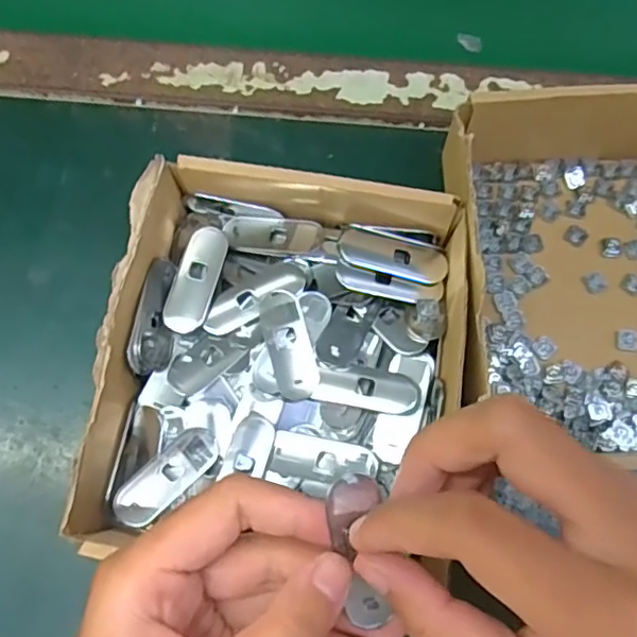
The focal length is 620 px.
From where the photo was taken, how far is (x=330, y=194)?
0.274 meters

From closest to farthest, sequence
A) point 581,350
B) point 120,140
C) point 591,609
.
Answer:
point 591,609 → point 581,350 → point 120,140

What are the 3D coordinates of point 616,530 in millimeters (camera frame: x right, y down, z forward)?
(74, 53, 154)

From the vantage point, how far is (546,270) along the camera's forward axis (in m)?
0.309

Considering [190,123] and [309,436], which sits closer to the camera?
[309,436]

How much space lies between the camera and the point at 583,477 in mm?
158

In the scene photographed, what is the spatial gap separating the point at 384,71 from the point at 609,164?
130 mm

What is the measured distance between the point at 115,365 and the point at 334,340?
94 millimetres

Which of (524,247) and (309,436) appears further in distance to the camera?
(524,247)

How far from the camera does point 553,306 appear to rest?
0.305m

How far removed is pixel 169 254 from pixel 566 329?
0.195 m

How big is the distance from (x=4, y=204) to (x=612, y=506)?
30.8cm

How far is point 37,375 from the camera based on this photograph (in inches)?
11.74

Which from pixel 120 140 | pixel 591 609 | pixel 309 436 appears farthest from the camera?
pixel 120 140

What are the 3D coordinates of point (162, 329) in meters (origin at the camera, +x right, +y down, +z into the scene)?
(-0.070, 0.005, 0.278)

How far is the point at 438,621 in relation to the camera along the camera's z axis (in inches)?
6.86

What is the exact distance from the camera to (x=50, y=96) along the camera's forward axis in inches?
13.23

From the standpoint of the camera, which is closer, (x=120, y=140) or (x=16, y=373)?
(x=16, y=373)

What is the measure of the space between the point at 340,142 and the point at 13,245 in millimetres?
178

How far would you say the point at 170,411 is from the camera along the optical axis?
0.268 m

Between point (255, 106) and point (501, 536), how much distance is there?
263 millimetres

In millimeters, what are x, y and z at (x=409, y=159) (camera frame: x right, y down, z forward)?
(48, -85, 331)

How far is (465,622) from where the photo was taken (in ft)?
0.571
